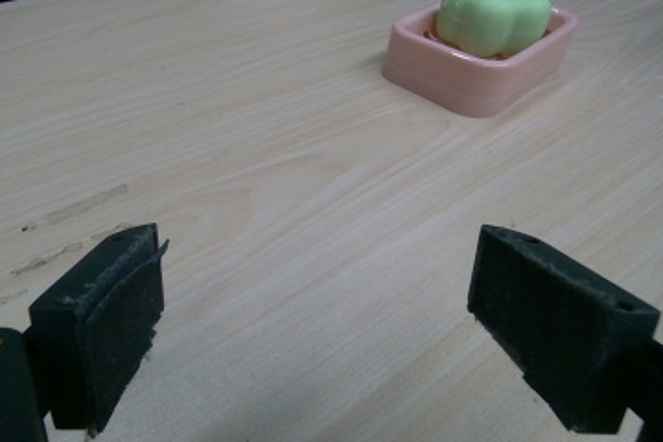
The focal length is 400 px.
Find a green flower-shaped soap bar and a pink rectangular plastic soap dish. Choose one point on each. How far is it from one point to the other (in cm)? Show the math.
Green flower-shaped soap bar: pixel (492, 28), depth ≈ 24.7 cm
Pink rectangular plastic soap dish: pixel (476, 85), depth ≈ 23.9 cm
Gap in the image plane ≈ 4.1 cm
Depth gap = 24.7 - 23.9 = 0.8 cm
Distance = √(gap in the image plane² + depth gap²) = √(4.1² + 0.8²) = 4.2 cm
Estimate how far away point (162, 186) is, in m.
0.206
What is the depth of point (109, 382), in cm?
7.1
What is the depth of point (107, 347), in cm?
7.0
